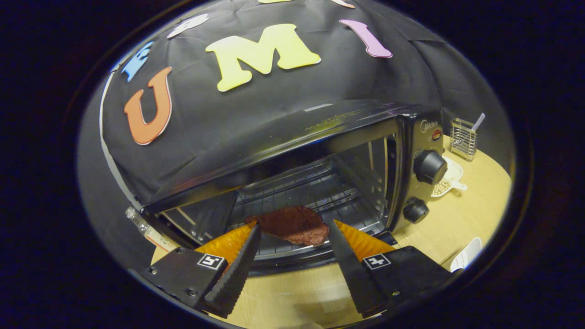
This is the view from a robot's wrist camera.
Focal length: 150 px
Q: how far away is the black toaster oven at pixel x=320, y=137 from the camera in this shot
Don't guess: give "None" if it isn't shown.
A: 3.4 inches
Q: distance from pixel x=272, y=65 to the smaller black knob at pixel x=414, y=210? Don't guess: give "None" if it isn't shown.
A: 21.3 inches
